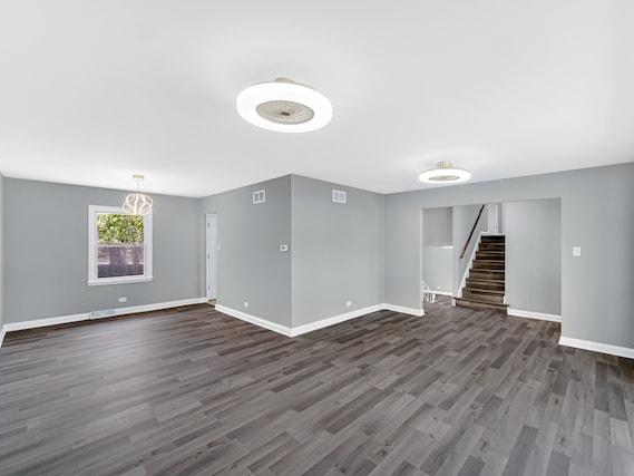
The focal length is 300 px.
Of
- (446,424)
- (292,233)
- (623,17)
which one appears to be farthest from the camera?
(292,233)

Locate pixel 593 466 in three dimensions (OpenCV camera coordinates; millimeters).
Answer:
(1778, 1467, 1821)

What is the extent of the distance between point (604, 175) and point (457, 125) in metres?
2.83

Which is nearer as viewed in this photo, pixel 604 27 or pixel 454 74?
pixel 604 27

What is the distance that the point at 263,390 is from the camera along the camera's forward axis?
2.92 m

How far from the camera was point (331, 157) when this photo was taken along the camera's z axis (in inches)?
144

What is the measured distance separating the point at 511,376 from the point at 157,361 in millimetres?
4084

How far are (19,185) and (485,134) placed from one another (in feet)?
22.7

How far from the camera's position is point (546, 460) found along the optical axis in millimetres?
1886

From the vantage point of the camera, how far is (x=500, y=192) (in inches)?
182

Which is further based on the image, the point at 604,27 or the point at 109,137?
the point at 109,137

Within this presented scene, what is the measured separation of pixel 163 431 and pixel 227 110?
2.53 meters

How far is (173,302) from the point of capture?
6779mm

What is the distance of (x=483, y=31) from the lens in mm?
1415

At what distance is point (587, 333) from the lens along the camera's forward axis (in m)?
3.83

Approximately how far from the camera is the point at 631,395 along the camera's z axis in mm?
2662

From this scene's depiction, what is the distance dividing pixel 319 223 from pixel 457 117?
9.62ft

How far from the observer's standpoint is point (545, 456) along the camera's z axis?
1.93m

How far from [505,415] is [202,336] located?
403 centimetres

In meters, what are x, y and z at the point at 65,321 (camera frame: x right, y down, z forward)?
(-4.46, 1.49, 5.52)

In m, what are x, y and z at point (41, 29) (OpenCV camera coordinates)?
(-1.32, -1.00, 1.50)

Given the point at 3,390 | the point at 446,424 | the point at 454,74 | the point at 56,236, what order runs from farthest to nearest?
the point at 56,236
the point at 3,390
the point at 446,424
the point at 454,74

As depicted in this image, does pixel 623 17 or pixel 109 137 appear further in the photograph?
pixel 109 137
